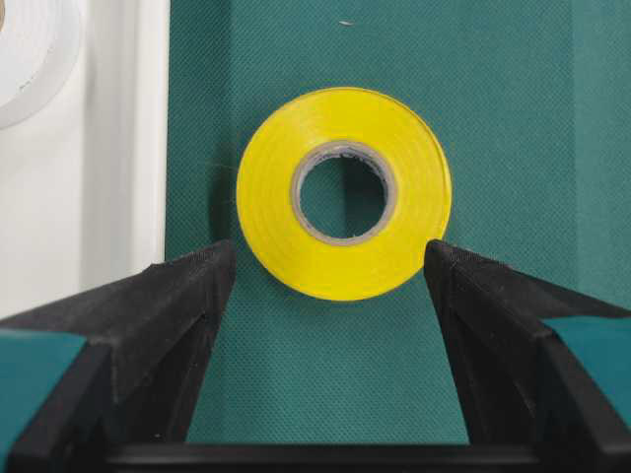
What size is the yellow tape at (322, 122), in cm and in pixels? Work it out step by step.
Actual span ≈ 7.2 cm
Edges: (237, 194), (450, 194)
Span in the image = 450 - 237 = 213 px
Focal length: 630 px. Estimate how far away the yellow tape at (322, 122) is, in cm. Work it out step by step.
Depth = focal length × actual span / span in the image = 630 × 7.2 / 213 = 21.3 cm
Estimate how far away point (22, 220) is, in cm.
23.1
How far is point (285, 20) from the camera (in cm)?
23.7
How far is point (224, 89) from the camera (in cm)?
23.5
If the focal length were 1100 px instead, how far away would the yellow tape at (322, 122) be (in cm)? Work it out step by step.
Depth = focal length × actual span / span in the image = 1100 × 7.2 / 213 = 37.2 cm
